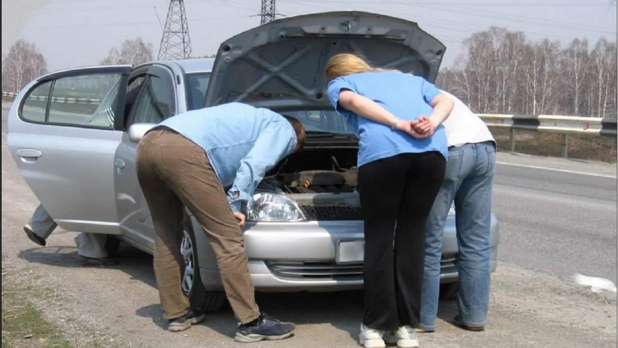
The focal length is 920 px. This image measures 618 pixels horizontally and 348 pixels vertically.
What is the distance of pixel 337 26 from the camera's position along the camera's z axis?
225 inches

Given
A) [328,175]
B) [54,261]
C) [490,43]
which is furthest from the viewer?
[490,43]

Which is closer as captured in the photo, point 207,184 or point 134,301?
point 207,184

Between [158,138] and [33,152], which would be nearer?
[158,138]

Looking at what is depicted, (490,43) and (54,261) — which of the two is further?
(490,43)

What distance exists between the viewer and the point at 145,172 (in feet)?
17.0

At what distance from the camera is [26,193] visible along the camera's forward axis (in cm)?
1293

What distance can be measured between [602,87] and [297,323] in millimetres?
31251

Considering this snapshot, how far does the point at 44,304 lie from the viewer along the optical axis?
240 inches

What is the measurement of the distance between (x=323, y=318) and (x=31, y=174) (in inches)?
114

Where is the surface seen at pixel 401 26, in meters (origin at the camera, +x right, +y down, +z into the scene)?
(0.58, -0.93, 5.76)

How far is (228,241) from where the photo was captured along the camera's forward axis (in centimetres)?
504

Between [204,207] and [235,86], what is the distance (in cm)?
122

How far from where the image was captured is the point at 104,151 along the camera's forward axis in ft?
22.6

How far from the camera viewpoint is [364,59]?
5.77 m

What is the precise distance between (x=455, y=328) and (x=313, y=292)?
4.14ft

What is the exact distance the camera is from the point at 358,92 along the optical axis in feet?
16.1

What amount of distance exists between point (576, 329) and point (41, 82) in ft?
15.5

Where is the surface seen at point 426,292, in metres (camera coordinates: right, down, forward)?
(0.66, 0.67, 5.18)

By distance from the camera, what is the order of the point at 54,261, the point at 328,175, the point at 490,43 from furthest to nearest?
the point at 490,43, the point at 54,261, the point at 328,175

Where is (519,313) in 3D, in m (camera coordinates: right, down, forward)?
(1.33, 0.88, 5.78)

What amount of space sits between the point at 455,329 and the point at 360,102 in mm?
1520

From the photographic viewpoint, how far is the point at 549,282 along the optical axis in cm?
682
